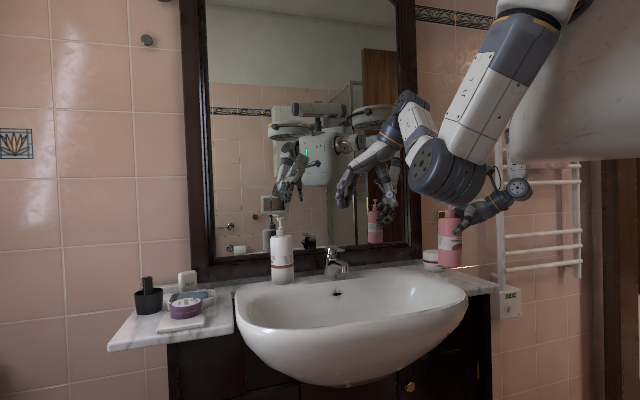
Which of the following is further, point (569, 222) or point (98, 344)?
point (569, 222)

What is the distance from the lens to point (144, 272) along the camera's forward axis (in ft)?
3.212

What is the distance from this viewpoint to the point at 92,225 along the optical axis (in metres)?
0.938

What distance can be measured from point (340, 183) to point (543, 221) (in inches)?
48.67

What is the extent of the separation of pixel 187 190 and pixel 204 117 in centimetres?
23.8

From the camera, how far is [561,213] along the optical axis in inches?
58.46

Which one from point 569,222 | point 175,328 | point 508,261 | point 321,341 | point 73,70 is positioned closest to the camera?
point 321,341

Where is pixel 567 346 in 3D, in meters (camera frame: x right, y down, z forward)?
(1.181, 0.699, 1.504)

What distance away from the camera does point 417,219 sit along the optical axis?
120.2cm

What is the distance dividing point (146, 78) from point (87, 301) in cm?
69.6

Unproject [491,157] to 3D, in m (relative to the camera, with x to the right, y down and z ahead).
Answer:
(0.742, -0.184, 1.363)

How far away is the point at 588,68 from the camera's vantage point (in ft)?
1.326

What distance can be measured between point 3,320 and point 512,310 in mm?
1739

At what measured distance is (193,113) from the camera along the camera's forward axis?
0.969 m

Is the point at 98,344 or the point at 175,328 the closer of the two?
the point at 175,328

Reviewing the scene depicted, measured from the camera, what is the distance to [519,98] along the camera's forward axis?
1.263ft

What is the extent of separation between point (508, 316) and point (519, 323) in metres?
0.180

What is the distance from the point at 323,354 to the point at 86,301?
2.502 feet

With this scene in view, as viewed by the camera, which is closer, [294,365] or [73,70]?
[294,365]

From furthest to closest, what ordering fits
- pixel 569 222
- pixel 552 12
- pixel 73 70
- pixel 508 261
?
pixel 569 222 > pixel 508 261 > pixel 73 70 > pixel 552 12

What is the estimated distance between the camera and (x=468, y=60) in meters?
1.323

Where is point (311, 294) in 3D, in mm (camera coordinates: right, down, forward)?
(-25, 279, 930)

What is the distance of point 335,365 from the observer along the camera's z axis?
2.172ft
